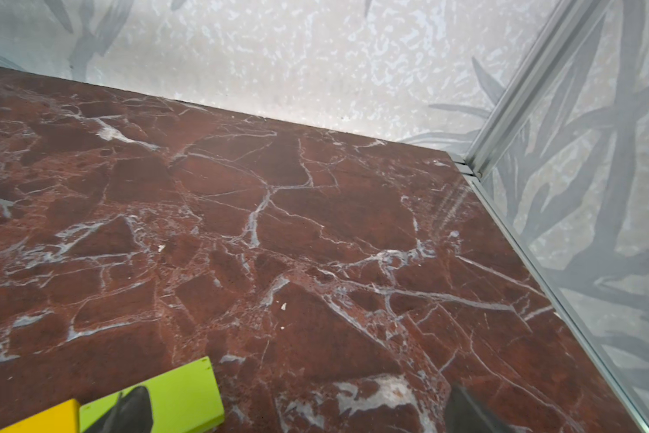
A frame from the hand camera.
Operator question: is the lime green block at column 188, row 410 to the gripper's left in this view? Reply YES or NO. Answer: YES
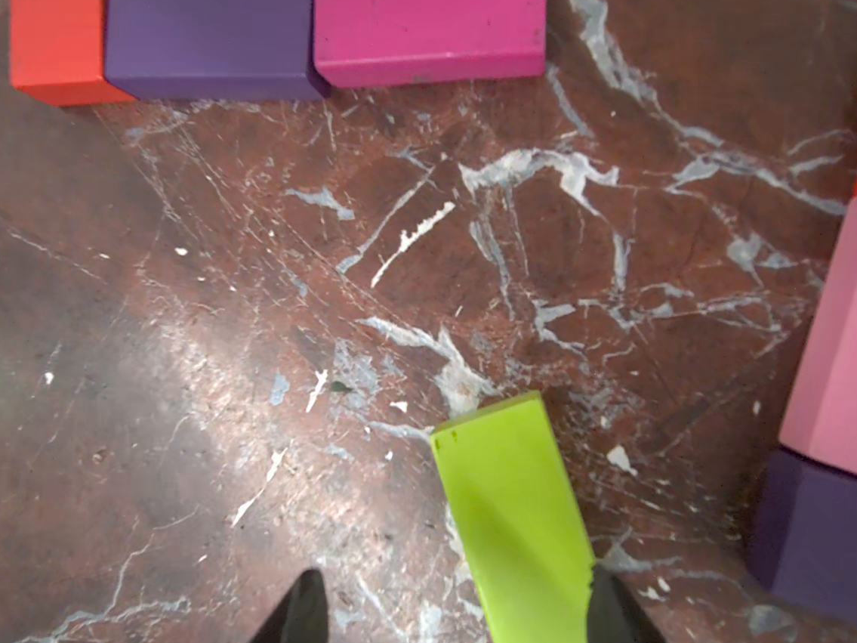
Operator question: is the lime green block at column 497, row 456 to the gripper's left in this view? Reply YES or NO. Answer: NO
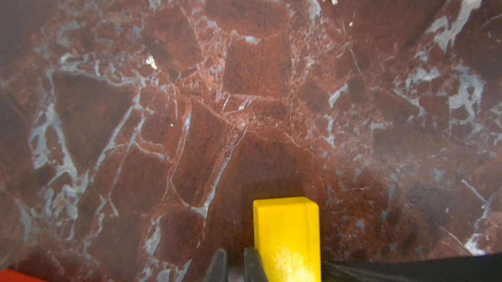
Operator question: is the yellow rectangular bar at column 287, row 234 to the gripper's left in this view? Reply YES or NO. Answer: NO
